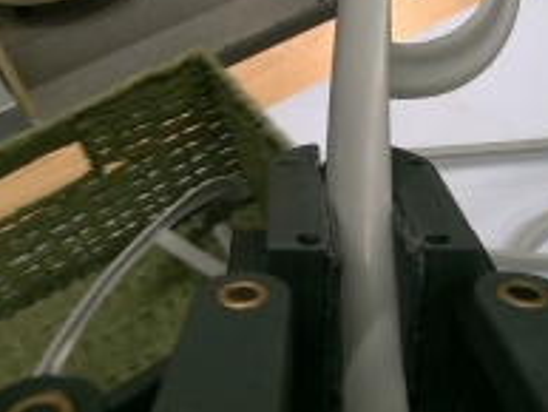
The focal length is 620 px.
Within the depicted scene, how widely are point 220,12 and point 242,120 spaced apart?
1.449 metres

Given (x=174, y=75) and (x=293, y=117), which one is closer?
(x=174, y=75)

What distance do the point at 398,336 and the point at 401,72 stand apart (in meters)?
0.059

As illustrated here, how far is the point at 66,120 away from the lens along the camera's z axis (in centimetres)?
33.2

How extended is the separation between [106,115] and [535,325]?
307 mm

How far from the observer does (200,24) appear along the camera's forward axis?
1.669m

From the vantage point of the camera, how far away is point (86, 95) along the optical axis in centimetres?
153.5

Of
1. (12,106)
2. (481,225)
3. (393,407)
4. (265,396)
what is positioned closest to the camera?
(265,396)

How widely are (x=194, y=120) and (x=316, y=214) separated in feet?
0.981

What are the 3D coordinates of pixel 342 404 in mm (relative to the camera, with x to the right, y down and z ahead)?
(9, 26, 82)

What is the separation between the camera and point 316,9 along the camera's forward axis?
1634 millimetres

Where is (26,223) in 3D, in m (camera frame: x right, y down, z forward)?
(-0.143, 0.009, 0.359)

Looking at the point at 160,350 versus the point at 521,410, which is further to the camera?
the point at 160,350

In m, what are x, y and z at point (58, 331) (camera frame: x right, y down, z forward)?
(-0.126, 0.073, 0.368)

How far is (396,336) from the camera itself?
0.083 meters

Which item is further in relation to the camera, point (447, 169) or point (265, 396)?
point (447, 169)

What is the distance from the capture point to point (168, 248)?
363mm

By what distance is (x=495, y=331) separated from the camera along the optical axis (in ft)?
0.222

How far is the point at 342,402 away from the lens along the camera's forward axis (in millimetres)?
82

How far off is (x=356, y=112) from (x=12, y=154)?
27.7 centimetres

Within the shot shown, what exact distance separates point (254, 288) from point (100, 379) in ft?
0.978

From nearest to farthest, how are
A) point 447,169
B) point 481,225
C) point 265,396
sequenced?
point 265,396 → point 481,225 → point 447,169

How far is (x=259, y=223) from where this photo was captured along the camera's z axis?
0.400 metres
